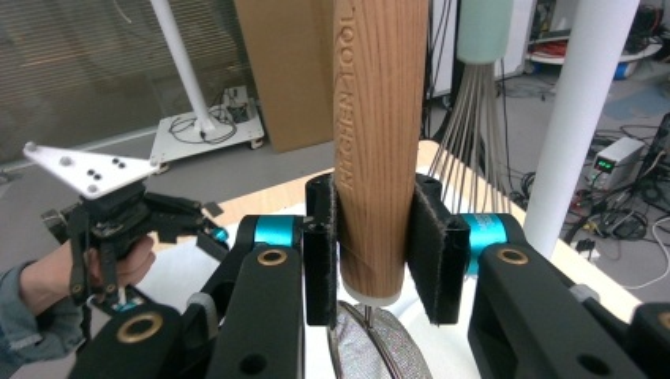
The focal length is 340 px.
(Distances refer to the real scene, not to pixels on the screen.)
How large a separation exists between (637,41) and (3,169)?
422.4 centimetres

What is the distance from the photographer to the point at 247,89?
2360mm

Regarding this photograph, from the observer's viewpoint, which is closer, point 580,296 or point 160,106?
point 580,296

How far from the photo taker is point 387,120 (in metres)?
0.084

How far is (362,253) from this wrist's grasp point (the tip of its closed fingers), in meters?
0.019

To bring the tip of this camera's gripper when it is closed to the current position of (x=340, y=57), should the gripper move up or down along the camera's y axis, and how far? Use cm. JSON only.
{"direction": "up", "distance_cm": 3.9}

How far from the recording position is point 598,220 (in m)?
1.245

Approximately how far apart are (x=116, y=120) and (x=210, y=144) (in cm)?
89.8

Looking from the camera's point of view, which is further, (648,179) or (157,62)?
(157,62)

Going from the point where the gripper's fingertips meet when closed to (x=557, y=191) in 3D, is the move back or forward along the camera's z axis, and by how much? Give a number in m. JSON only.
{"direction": "forward", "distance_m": 0.061}

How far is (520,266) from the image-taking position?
0.217 feet

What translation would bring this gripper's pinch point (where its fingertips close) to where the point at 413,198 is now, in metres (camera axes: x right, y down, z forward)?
(0.013, -0.004, -0.016)

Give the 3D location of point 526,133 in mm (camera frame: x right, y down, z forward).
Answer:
(1030, -296, 1836)

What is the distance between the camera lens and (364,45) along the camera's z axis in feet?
0.260

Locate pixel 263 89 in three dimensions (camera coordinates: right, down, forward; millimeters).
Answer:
(-374, -516, 1781)

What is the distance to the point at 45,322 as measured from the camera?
0.360 m

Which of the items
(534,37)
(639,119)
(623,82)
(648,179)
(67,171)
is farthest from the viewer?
(534,37)

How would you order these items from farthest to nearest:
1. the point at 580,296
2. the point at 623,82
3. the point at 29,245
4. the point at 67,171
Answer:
the point at 623,82
the point at 29,245
the point at 67,171
the point at 580,296

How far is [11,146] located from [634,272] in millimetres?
3377

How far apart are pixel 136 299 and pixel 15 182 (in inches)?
103.39

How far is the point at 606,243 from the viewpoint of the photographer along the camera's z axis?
1.200 meters

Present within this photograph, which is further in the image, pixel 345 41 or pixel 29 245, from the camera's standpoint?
pixel 29 245

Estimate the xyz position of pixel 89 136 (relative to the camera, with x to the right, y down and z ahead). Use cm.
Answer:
(-171.3, -36.2, 237.4)

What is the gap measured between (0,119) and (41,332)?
2639 millimetres

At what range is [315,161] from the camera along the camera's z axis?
1867 mm

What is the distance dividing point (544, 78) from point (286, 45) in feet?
5.856

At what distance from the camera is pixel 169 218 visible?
1.119ft
